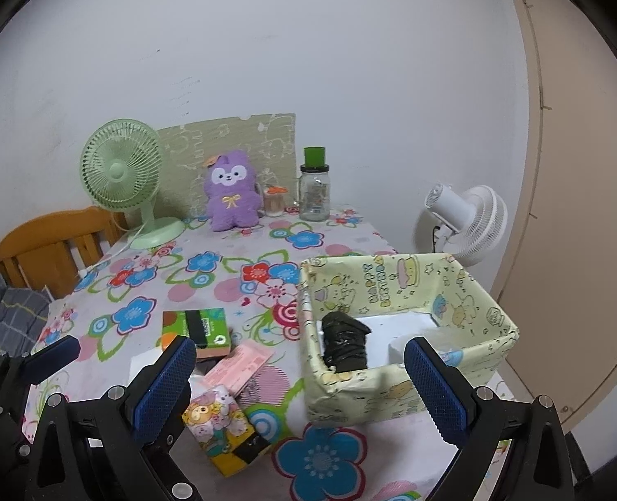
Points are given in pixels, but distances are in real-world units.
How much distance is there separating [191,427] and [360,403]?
0.455 feet

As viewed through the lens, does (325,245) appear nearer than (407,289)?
No

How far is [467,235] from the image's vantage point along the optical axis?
66.5 centimetres

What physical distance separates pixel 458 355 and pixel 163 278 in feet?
1.54

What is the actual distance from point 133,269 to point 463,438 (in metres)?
0.58

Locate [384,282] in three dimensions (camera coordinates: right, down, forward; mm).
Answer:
(91, 38, 294)

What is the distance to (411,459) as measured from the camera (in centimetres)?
15.6

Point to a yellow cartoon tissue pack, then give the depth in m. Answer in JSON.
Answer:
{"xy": [226, 431], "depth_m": 0.162}

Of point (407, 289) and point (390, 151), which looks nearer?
point (407, 289)

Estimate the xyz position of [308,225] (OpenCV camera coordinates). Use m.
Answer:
(0.000, -0.060, 0.620)

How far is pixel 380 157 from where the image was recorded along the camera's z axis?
74.2cm

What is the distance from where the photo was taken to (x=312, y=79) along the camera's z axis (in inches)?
23.60

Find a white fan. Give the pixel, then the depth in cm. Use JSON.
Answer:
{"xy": [466, 220], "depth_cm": 67.4}

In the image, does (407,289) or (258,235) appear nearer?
(407,289)

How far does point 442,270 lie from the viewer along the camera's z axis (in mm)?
296

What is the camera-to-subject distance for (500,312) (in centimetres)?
19.0

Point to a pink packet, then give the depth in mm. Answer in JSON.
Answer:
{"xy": [242, 365], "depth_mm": 247}

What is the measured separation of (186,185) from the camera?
2.189 feet

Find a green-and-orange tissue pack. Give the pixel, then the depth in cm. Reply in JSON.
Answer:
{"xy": [197, 328], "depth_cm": 23.4}

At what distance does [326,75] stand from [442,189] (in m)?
0.47

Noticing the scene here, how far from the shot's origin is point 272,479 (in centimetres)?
14.7

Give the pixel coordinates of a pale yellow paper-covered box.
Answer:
(409, 386)
